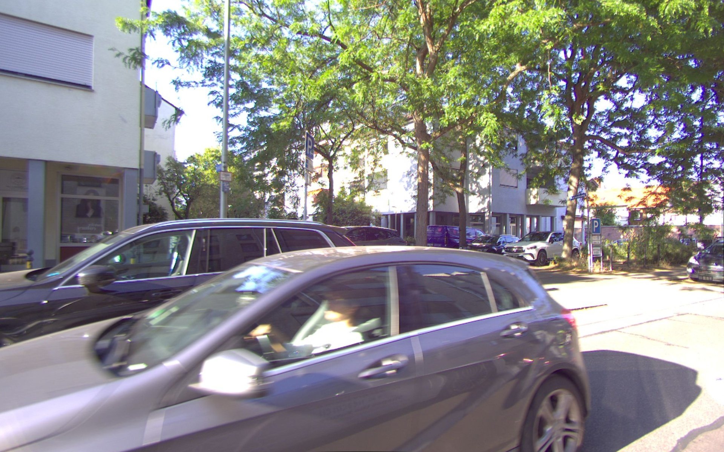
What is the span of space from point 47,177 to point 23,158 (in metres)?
0.71

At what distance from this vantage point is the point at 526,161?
25.0 m

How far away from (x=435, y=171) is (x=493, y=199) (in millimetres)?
7284

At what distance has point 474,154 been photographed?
89.9ft

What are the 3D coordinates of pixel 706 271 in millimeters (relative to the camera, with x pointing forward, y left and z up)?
(12873, -11854, -1429)

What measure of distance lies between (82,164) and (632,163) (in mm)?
22841

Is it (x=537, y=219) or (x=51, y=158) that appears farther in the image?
(x=537, y=219)

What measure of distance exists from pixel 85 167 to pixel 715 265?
20603 millimetres

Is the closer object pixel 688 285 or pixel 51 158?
pixel 51 158

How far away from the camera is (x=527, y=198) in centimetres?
2871

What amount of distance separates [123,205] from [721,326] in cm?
1335

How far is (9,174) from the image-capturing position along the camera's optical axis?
10.4m

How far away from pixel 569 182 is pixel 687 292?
24.4ft

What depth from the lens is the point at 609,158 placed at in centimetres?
1811

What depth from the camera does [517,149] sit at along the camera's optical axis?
94.0 feet

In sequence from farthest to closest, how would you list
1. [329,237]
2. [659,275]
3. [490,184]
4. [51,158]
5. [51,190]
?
[490,184], [659,275], [51,190], [51,158], [329,237]

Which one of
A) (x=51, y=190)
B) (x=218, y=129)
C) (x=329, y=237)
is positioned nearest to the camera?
(x=329, y=237)

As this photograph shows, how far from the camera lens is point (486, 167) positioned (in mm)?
26539

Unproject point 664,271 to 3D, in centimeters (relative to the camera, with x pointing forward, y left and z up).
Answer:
(1422, -1150, -156)

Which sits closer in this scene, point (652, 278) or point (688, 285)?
point (688, 285)

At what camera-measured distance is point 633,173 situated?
646 inches

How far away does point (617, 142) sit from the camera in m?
17.2

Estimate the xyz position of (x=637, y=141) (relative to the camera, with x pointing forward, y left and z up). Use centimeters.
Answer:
(1756, -1288, 398)
